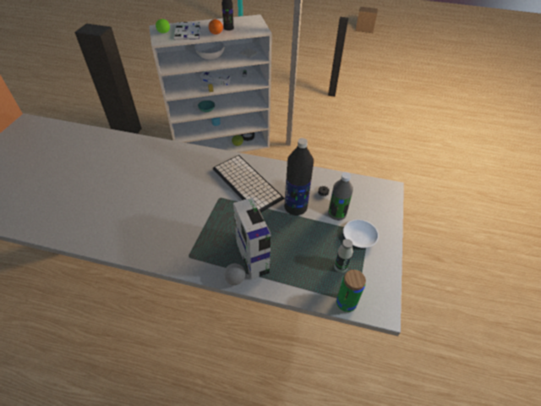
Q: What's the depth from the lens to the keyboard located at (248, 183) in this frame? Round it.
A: 1.4m
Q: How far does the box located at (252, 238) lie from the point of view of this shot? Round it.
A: 1.0m
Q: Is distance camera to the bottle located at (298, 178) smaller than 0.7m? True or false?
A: false
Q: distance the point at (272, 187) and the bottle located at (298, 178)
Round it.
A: 0.2m
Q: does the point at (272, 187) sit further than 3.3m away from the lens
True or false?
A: false
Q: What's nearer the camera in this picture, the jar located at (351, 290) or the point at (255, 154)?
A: the jar located at (351, 290)
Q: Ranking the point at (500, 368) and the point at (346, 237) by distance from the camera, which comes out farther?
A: the point at (500, 368)
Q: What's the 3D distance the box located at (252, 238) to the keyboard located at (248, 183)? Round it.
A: 0.4m
